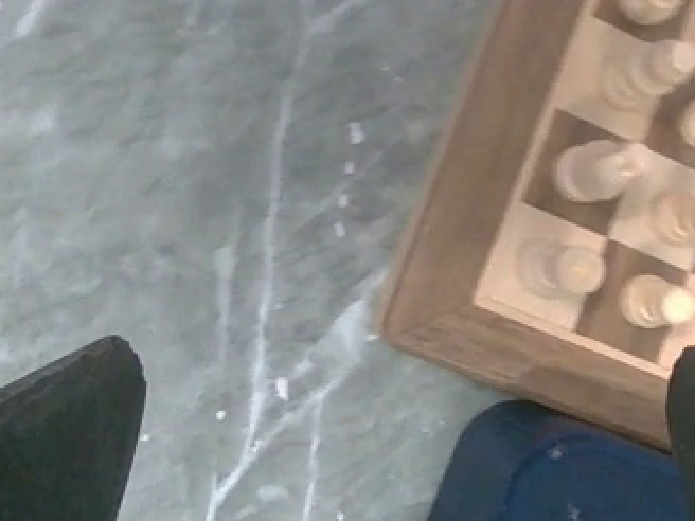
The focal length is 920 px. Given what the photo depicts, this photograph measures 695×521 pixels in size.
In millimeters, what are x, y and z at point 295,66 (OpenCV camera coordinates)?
(-15, -60, 286)

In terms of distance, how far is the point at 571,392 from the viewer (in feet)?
0.901

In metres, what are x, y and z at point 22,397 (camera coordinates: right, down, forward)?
(-0.040, 0.017, 0.118)

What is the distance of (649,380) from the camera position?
0.278 metres

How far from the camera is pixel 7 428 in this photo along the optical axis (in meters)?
0.109

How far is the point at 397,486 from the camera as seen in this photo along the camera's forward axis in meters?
0.294

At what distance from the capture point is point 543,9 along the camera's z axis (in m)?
0.271

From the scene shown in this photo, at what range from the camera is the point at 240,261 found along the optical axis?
286 mm

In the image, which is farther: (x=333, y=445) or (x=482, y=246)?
(x=333, y=445)

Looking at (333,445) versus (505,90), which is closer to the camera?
(505,90)

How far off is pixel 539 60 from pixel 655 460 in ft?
0.399

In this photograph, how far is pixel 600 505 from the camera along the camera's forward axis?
30.1 cm

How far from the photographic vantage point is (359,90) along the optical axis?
0.289 metres

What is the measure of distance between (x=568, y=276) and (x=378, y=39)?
3.78 inches

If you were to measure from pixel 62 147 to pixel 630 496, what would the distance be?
213 mm

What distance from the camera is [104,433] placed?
0.140 m

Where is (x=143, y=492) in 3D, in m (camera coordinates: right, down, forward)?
(-0.061, 0.070, 0.284)

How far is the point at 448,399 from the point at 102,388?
0.174 meters

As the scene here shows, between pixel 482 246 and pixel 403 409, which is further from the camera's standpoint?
pixel 403 409

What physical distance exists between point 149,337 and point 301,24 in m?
0.107

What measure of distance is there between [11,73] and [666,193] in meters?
0.198
